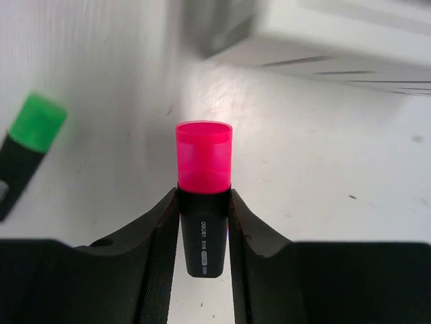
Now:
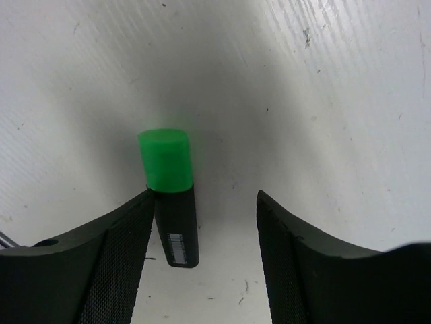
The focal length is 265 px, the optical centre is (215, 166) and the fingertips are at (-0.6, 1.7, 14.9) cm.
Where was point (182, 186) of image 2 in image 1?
[37, 148]
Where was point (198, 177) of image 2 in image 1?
[51, 152]
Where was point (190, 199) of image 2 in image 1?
[36, 161]
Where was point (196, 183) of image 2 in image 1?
[48, 154]
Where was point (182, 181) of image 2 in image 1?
[39, 144]
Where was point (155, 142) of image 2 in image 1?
[41, 106]
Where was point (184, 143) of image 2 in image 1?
[61, 120]
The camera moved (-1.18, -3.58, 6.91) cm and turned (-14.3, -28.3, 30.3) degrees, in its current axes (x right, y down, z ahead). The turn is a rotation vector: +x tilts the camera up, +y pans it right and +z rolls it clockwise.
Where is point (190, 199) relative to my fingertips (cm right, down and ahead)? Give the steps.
Same point in image 1: (36, 161)
Lens distortion: small
Corrected for the turn = (36, 161) rotated by (14.3, 28.3, -30.3) degrees = (186, 148)
Disparity in y = 148 - 199 = -51 px
Pixels from centre = 148 - 166 = -18 px
Depth = (focal length * move down - pixels from centre * move ahead) / disparity = (265 * (-3.58) - (-18) * 6.91) / (-51) = (-948.7 - (-124.38)) / (-51) = -824.32 / (-51) = 16.2 cm
Right of the camera = (x - centre x) * depth / focal length = (190 - 215) * 16.2 / 265 = -1.5 cm
Down from the camera = (y - centre y) * depth / focal length = (199 - 166) * 16.2 / 265 = 2.0 cm
Offset = (right, down, depth) - fingertips = (-1.5, 2.0, 16.2) - (-0.6, 1.7, 14.9) = (-0.9, 0.3, 1.3) cm
Between the fingers? maybe
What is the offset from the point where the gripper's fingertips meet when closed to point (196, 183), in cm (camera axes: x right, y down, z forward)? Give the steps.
Same point in image 1: (48, 154)
Lens distortion: small
Corrected for the turn = (48, 154) rotated by (14.3, 28.3, -30.3) degrees = (189, 138)
Disparity in y = 138 - 183 = -45 px
Pixels from centre = 138 - 166 = -28 px
Depth = (focal length * move down - pixels from centre * move ahead) / disparity = (265 * (-3.58) - (-28) * 6.91) / (-45) = (-948.7 - (-193.48)) / (-45) = -755.22 / (-45) = 16.8 cm
Right of the camera = (x - centre x) * depth / focal length = (196 - 215) * 16.8 / 265 = -1.2 cm
Down from the camera = (y - centre y) * depth / focal length = (183 - 166) * 16.8 / 265 = 1.1 cm
Offset = (right, down, depth) - fingertips = (-1.2, 1.1, 16.8) - (-0.6, 1.7, 14.9) = (-0.6, -0.6, 1.9) cm
Between the fingers? no
